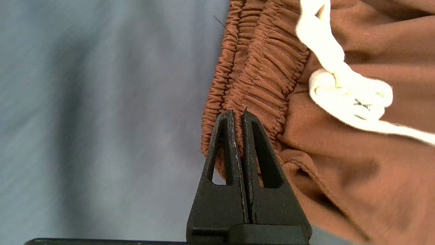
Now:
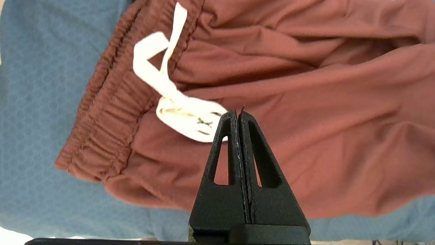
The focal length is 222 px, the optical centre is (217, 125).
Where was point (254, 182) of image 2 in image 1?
on the gripper
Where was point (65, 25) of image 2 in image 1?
out of view
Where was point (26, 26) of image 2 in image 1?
out of view
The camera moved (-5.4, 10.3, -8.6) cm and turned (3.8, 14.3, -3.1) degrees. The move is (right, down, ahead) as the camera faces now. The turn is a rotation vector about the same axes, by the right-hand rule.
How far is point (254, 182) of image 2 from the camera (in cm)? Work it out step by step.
In image 1: it moves with the camera, so can't triangulate
Estimated depth ≈ 8.2 cm
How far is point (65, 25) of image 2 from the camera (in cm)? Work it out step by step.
In image 1: out of view, so can't triangulate
Estimated depth ≈ 18.1 cm
